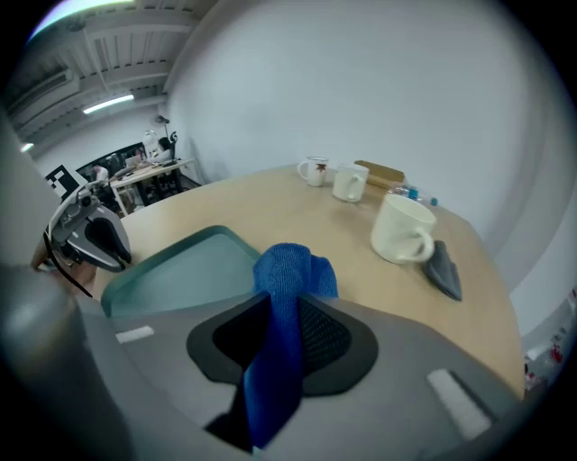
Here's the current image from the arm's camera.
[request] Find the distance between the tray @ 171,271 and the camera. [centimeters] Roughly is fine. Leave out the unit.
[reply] 16
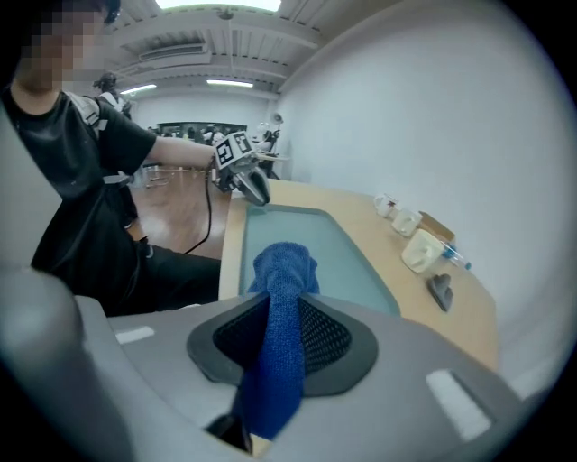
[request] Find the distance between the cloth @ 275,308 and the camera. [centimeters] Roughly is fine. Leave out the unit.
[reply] 10
